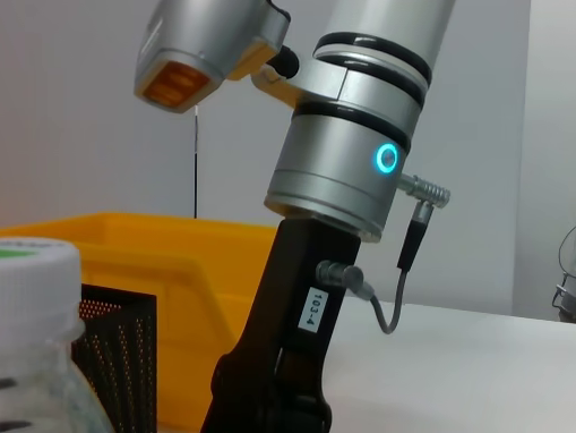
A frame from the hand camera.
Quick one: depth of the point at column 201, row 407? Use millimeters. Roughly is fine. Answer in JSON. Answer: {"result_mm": 456}
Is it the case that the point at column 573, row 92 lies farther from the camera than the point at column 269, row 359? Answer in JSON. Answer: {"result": true}
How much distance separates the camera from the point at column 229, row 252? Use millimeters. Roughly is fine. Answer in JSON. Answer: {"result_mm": 573}
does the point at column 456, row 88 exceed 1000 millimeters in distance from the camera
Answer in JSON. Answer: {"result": false}
